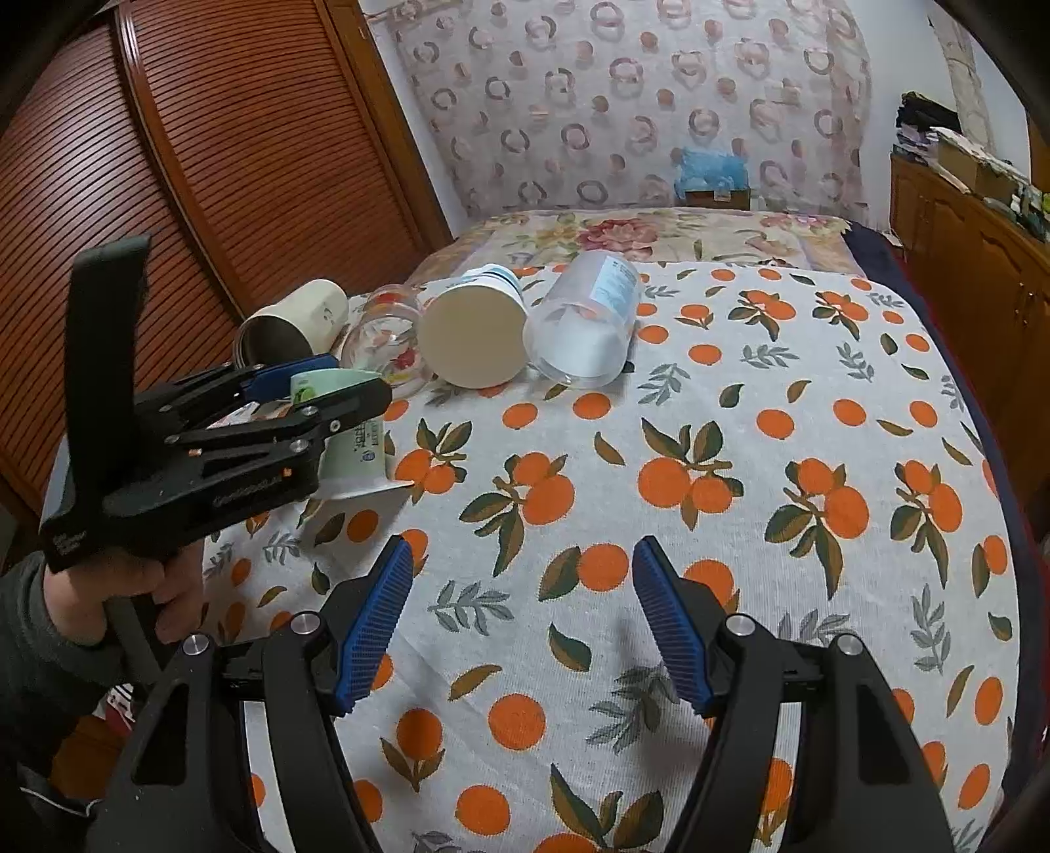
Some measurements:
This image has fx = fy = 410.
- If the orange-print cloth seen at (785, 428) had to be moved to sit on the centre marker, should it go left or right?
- Left.
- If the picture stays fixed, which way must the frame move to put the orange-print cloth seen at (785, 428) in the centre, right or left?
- Right.
